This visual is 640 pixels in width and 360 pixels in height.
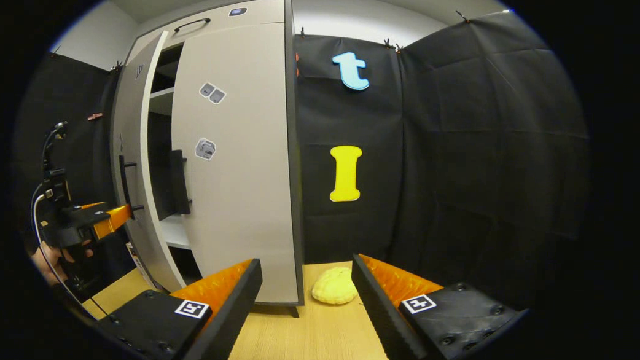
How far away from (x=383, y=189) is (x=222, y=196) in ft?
3.097

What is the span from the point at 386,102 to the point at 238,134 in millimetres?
979

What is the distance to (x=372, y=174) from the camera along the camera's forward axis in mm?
1078

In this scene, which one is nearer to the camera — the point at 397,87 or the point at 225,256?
the point at 225,256

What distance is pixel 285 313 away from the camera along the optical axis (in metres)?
0.533

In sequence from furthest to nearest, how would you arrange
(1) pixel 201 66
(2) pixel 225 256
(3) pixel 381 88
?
(3) pixel 381 88, (2) pixel 225 256, (1) pixel 201 66

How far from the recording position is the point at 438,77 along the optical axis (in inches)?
29.89

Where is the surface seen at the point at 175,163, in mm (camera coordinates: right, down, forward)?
(-280, -33, 310)

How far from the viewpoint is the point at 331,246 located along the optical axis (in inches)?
43.07

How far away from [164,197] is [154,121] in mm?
321

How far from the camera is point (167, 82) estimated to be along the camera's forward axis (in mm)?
500

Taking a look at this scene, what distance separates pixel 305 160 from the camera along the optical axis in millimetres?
970

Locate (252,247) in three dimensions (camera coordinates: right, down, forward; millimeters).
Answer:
(-143, 167, 387)

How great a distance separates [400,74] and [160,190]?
57.70 inches

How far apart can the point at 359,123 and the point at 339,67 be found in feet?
1.268

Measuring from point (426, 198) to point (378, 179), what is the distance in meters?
0.305

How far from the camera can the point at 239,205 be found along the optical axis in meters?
0.365

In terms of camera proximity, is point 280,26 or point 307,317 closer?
point 280,26

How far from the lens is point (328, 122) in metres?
0.969

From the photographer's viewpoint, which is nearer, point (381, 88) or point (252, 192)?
point (252, 192)

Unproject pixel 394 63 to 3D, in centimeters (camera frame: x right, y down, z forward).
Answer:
(51.3, -84.7, 101.5)

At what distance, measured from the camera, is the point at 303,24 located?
2.818 feet

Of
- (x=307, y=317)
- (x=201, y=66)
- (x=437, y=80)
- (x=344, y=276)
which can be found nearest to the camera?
(x=201, y=66)
